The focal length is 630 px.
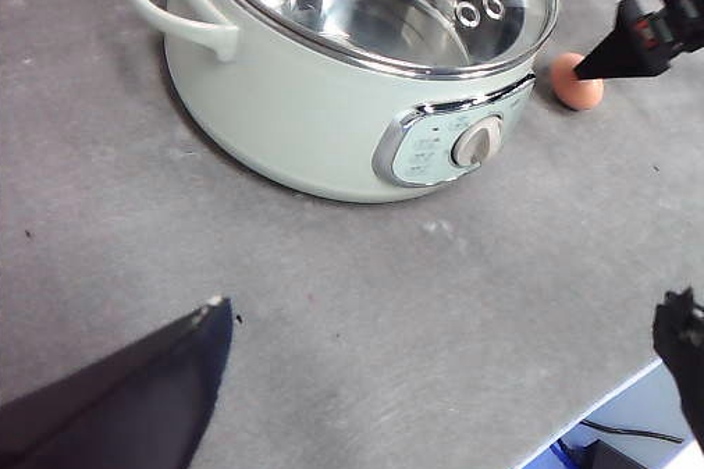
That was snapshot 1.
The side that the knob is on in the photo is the right.
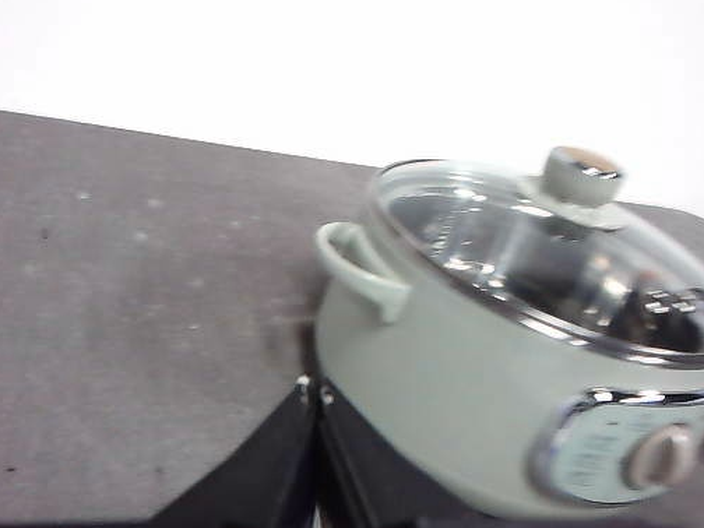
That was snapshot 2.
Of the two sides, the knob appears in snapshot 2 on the right.
